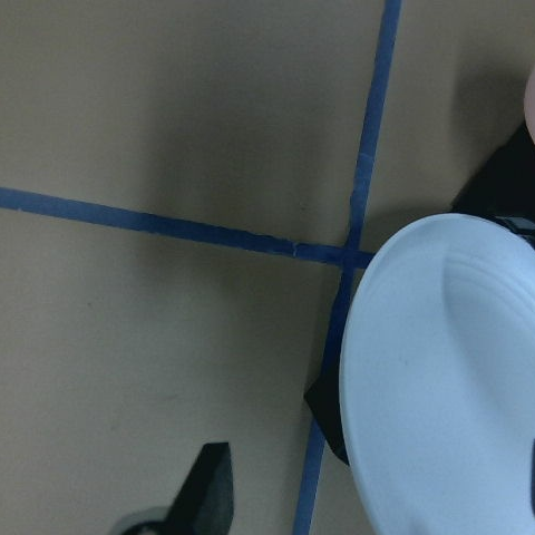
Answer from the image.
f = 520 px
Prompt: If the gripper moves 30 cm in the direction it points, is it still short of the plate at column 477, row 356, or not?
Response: no

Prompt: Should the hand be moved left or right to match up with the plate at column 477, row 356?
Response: right

